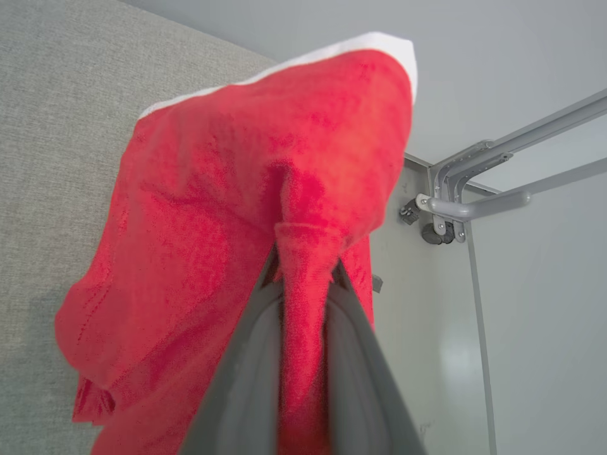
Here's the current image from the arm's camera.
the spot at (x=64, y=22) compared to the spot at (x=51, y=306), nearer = the spot at (x=51, y=306)
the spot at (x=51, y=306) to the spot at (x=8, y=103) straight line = 12.0 cm
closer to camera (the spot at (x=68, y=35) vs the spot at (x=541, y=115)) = the spot at (x=68, y=35)
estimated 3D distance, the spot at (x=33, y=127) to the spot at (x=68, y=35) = 7.7 cm
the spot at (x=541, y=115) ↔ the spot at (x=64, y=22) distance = 94.0 cm
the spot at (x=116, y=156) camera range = 19.5 cm
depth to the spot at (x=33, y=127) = 17.5 cm
